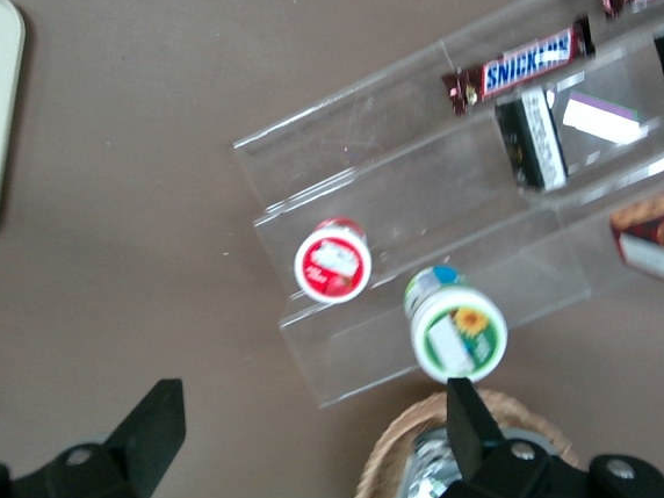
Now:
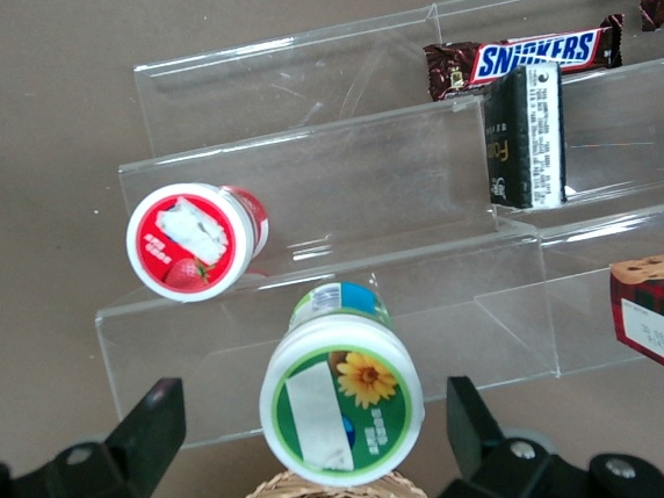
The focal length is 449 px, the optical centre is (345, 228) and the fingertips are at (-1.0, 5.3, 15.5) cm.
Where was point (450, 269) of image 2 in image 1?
[500, 239]
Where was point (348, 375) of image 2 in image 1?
[460, 321]
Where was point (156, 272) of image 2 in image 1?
[318, 289]
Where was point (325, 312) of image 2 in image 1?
[434, 290]
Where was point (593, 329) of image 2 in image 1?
[606, 259]
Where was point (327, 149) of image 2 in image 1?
[393, 175]
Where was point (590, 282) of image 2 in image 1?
[599, 229]
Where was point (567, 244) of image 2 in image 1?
[576, 207]
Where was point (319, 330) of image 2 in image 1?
[437, 301]
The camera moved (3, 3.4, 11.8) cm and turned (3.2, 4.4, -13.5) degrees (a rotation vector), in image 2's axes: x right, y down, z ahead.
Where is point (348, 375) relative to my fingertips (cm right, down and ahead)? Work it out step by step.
Match in image 1: (460, 321)
Lens distortion: small
Without the rotation = (460, 321) rotated by (-3.2, -4.4, 13.5) degrees = (398, 366)
Parallax in x = 398 - 348 = 50 px
Pixels from centre = 398 - 345 = 53 px
Depth = (focal length × move right - pixels from centre × move ahead) / parallax = (449 × 3 - 53 × 11.8) / 50 = (1347 - 625.4) / 50 = 721.6 / 50 = 14.4 cm
Right of the camera = (x - centre x) × depth / focal length = (348 - 345) × 14.4 / 449 = 0.1 cm
Down from the camera = (y - centre y) × depth / focal length = (375 - 228) × 14.4 / 449 = 4.7 cm
From the fingertips = (right, down, depth) - fingertips = (0.1, 4.7, 14.4) - (-1.0, 5.3, 15.5) = (1.1, -0.6, -1.1) cm
Is that point where the fingertips would close? yes
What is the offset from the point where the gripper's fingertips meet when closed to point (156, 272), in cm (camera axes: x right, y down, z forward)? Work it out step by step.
Match in image 1: (318, 289)
Lens distortion: small
Without the rotation = (318, 289) rotated by (-3.2, -4.4, 13.5) degrees = (266, 303)
Parallax in x = 266 - 156 = 110 px
Pixels from centre = 266 - 345 = -79 px
Depth = (focal length × move right - pixels from centre × move ahead) / parallax = (449 × 3 - (-79) × 11.8) / 110 = (1347 - (-932.2)) / 110 = 2279.2 / 110 = 20.7 cm
Right of the camera = (x - centre x) × depth / focal length = (156 - 345) × 20.7 / 449 = -8.7 cm
Down from the camera = (y - centre y) × depth / focal length = (272 - 228) × 20.7 / 449 = 2.0 cm
From the fingertips = (right, down, depth) - fingertips = (-8.7, 2.0, 20.7) - (-1.0, 5.3, 15.5) = (-7.7, -3.3, 5.2) cm
Is that point where the fingertips would close? no
